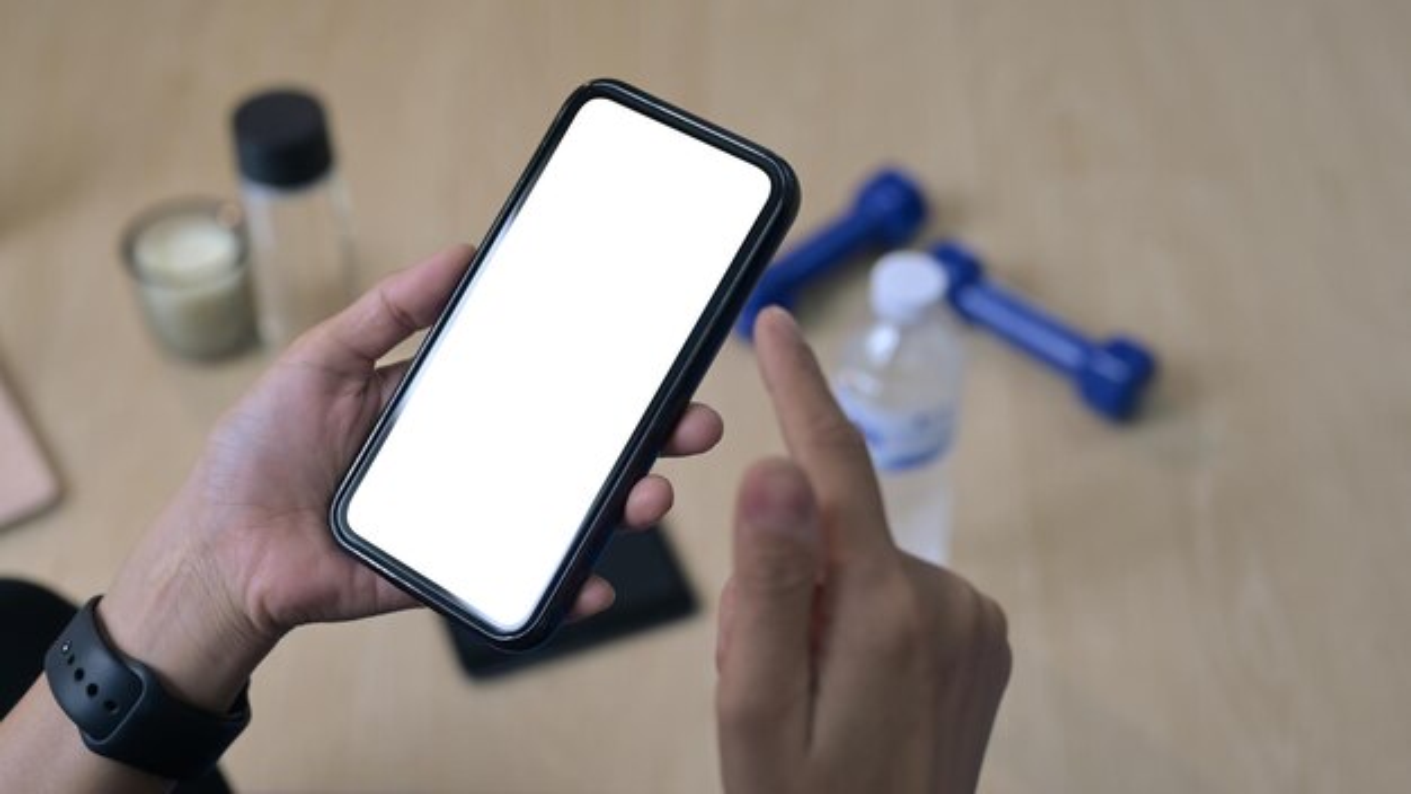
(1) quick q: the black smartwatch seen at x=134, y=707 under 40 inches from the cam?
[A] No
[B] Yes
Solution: B
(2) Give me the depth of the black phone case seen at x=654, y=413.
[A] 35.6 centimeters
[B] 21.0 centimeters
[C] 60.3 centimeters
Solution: C
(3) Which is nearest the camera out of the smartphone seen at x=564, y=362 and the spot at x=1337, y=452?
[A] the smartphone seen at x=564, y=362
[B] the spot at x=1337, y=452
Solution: A
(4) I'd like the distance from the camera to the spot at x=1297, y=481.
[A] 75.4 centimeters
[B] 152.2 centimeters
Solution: A
